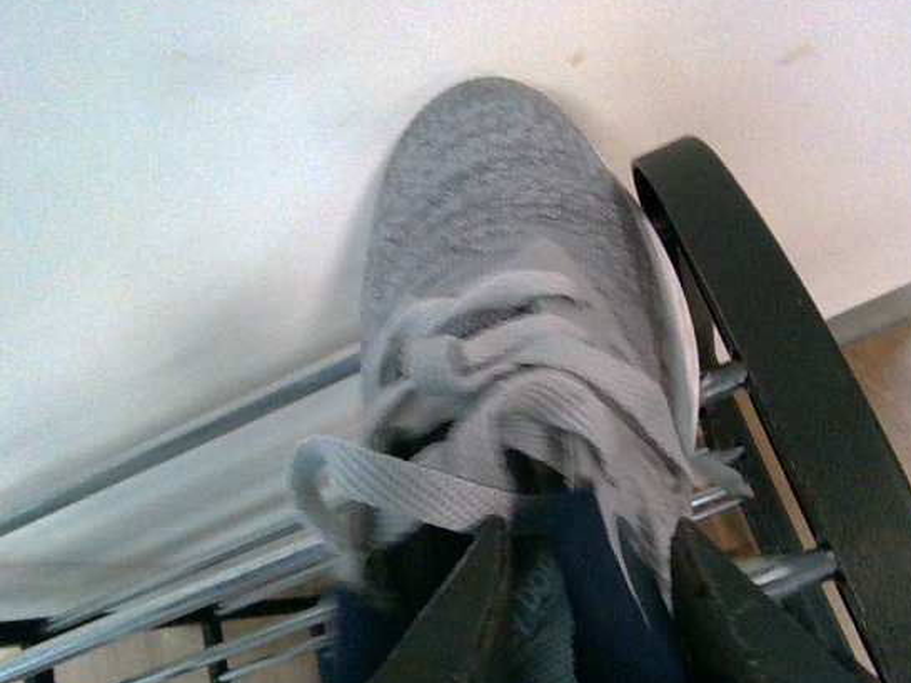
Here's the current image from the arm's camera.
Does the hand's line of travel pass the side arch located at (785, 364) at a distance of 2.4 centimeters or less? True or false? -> False
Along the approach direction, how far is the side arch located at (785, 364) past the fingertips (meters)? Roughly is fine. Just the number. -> 0.04
